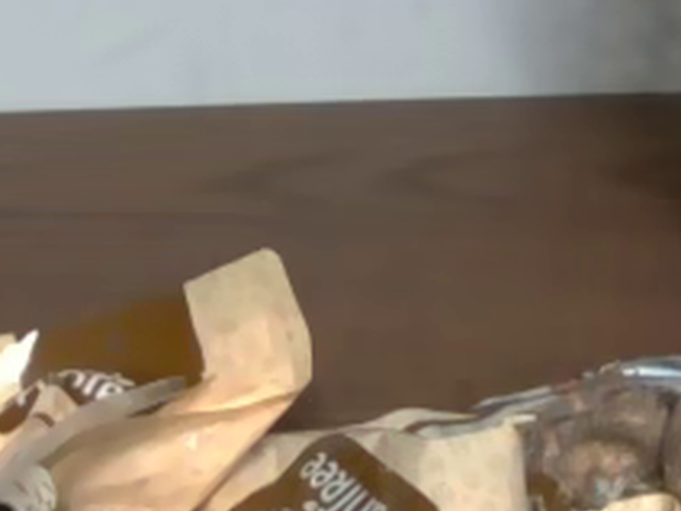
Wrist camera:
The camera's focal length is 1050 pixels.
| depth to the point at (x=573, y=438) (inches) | 13 |
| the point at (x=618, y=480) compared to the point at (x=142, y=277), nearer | point at (x=618, y=480) |
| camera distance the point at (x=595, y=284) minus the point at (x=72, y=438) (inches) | 7 |
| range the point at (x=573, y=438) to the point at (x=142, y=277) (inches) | 8 |
